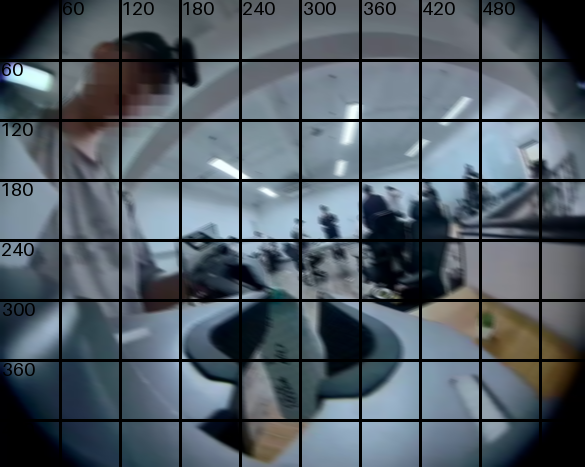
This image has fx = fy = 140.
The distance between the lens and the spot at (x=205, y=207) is 3.7 m.
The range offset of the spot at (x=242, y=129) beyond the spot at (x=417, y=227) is 1.3 m.
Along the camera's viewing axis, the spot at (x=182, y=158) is 2.4 m out.
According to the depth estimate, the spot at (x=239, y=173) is 3.1 m from the camera.
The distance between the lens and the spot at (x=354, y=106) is 1.7 m.
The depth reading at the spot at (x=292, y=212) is 5.9 m.
